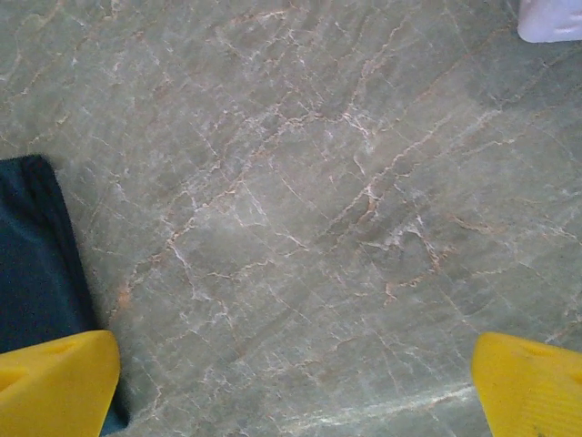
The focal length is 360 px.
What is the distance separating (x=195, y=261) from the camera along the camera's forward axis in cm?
24.2

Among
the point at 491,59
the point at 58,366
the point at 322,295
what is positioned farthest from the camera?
the point at 322,295

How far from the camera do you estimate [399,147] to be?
0.196 m

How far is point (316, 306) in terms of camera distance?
220 millimetres

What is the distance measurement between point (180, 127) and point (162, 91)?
28 millimetres

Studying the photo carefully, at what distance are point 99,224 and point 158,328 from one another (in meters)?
0.089

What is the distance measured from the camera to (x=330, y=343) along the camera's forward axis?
0.219 meters

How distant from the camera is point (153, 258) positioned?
25.2cm

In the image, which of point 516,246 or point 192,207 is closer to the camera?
point 516,246

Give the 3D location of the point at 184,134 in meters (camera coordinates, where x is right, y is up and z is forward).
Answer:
(-0.073, 0.054, 0.235)

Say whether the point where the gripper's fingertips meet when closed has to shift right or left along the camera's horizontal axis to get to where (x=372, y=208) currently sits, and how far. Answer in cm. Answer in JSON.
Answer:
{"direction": "right", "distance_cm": 4.4}

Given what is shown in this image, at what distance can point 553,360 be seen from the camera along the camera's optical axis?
0.239 feet

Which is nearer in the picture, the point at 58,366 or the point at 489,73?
the point at 58,366

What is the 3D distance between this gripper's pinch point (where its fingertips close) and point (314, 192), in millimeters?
130

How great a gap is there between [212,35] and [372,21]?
9.9 cm

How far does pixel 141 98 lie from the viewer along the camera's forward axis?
0.795 feet

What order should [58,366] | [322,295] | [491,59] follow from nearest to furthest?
[58,366] → [491,59] → [322,295]

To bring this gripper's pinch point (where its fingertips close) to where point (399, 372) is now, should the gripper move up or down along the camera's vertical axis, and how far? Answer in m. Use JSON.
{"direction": "down", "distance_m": 0.057}

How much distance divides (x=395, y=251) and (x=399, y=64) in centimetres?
10.3

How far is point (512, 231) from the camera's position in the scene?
0.184m

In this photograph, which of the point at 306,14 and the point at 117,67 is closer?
the point at 306,14

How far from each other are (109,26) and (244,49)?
0.346 feet

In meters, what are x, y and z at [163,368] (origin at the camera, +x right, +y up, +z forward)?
(-0.096, -0.112, 0.259)

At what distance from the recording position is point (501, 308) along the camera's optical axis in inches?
7.43

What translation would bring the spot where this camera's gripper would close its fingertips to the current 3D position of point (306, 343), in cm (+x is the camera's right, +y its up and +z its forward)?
(0.7, -4.6, 13.0)

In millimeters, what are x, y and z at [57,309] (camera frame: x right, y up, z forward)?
(-180, -72, 267)

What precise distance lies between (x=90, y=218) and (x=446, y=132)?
25.1cm
